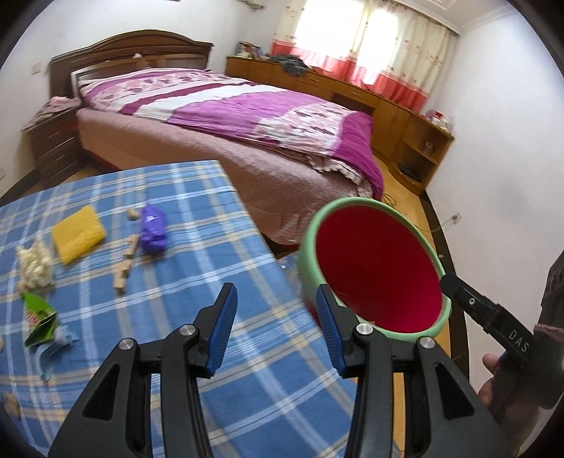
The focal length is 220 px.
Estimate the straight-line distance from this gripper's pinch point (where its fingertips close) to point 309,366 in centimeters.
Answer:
10.6

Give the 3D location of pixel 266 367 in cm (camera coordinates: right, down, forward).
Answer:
(-1.2, 12.1, 16.8)

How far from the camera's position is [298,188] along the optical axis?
0.66 m

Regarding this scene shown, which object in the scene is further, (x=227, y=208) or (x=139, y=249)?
(x=227, y=208)

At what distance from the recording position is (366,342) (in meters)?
0.07

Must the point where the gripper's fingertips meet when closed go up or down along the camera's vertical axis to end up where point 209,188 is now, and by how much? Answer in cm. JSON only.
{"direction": "up", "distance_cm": 10.7}

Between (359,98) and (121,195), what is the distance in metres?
2.94

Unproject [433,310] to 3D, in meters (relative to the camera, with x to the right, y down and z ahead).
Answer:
(0.229, 0.116, 0.248)

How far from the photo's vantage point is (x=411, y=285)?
0.33 meters

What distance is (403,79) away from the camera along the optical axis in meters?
2.09

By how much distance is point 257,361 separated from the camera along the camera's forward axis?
170 mm

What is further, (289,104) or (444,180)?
(444,180)

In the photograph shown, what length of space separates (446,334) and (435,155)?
6.057 feet

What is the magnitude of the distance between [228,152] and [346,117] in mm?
890

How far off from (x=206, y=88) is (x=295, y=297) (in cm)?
165.6

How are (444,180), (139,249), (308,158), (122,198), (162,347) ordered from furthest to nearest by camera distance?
(444,180) > (308,158) > (122,198) > (139,249) > (162,347)

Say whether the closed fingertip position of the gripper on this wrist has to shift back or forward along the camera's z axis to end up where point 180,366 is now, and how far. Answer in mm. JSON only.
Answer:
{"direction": "back", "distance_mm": 75}

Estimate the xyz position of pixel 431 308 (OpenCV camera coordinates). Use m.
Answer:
(0.232, 0.115, 0.257)

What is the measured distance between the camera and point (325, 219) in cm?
30.7

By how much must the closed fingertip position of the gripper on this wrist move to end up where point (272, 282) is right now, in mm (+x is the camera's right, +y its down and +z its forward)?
(-8, 20, 108)

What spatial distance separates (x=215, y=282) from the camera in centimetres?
22.1

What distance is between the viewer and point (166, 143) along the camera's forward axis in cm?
72.5

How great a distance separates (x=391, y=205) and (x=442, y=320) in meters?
1.67

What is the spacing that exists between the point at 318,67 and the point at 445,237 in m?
2.82

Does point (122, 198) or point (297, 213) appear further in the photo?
point (297, 213)

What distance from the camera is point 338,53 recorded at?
2212 mm

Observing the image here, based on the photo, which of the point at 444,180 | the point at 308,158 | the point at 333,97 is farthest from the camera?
the point at 333,97
